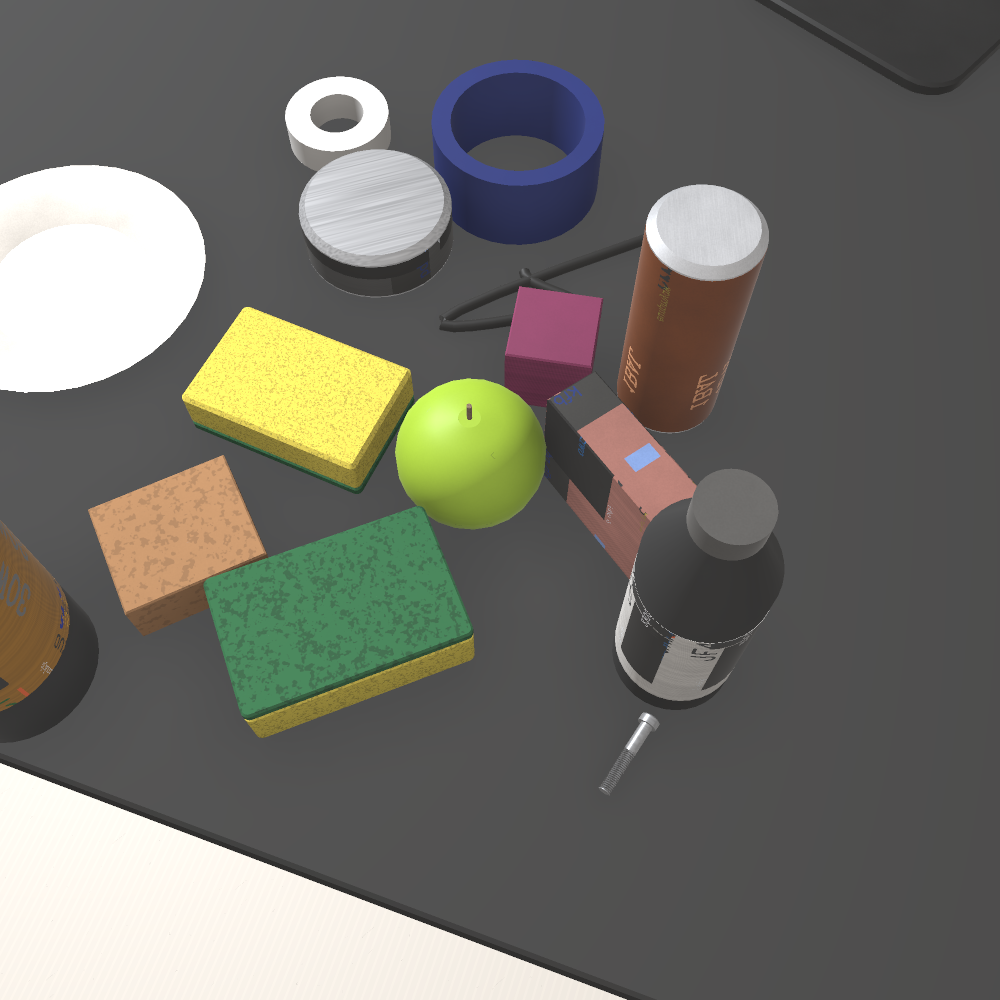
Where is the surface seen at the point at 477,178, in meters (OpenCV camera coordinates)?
(-0.012, -0.175, 0.587)

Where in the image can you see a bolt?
[629,751]

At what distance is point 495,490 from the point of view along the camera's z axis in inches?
19.49

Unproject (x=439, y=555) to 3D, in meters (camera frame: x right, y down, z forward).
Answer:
(-0.028, 0.026, 0.496)

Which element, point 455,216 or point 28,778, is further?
point 28,778

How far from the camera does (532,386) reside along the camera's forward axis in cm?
55.9

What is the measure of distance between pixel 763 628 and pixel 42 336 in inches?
16.28

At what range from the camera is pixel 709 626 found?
40.5cm

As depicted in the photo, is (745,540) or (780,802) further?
(780,802)

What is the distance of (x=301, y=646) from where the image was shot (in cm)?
47.6

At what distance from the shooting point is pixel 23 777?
1378 millimetres

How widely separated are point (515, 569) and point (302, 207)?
0.777 feet

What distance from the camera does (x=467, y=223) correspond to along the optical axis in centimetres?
62.5

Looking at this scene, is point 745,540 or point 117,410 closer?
point 745,540

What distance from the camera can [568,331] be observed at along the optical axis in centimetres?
54.5

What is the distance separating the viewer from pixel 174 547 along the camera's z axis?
50.5 centimetres

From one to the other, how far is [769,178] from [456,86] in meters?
0.195

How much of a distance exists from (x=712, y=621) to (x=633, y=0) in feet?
1.632
